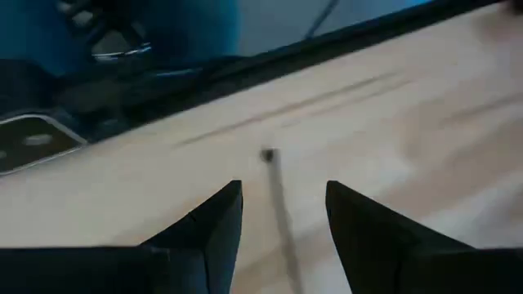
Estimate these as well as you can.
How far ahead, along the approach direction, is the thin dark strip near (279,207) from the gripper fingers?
~3 centimetres
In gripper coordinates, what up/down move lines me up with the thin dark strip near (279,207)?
3 centimetres down
